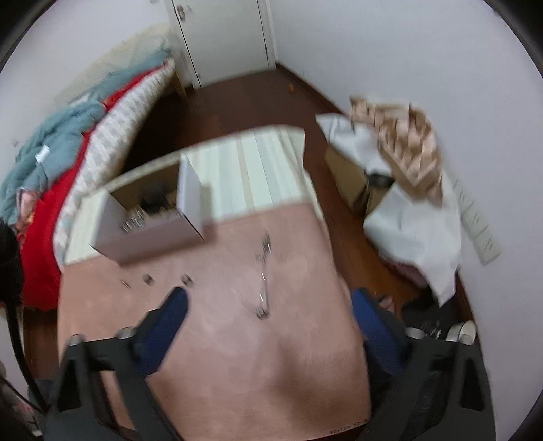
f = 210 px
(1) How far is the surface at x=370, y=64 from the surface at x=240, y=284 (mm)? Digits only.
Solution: 1001
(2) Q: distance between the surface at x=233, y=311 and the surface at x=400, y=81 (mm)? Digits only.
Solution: 895
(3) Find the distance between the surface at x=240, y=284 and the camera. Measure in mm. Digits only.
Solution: 266
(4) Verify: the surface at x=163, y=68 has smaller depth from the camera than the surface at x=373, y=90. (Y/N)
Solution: N
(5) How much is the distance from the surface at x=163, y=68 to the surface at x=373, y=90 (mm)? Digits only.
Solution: 1515
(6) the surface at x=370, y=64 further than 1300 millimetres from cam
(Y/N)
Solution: N
